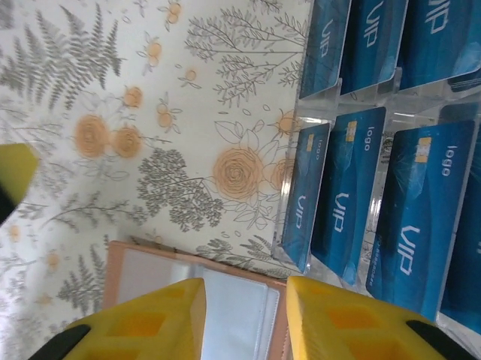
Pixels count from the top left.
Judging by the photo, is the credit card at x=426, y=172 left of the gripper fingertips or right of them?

right

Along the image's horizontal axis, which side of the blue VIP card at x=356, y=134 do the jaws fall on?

left

